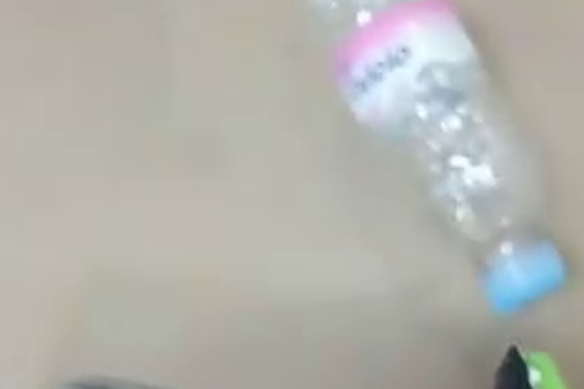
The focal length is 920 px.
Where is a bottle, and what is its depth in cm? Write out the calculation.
Location: (413, 81)
Edge pixels: (388, 141), (493, 84)
Apparent size = √((493 - 388)² + (141 - 84)²) = 119 px
Actual size ≈ 4.9 cm
Depth = focal length × actual size / apparent size = 920 × 4.9 / 119 = 37.9 cm
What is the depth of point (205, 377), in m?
0.406
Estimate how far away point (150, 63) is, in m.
0.440
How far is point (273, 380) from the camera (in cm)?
39.6
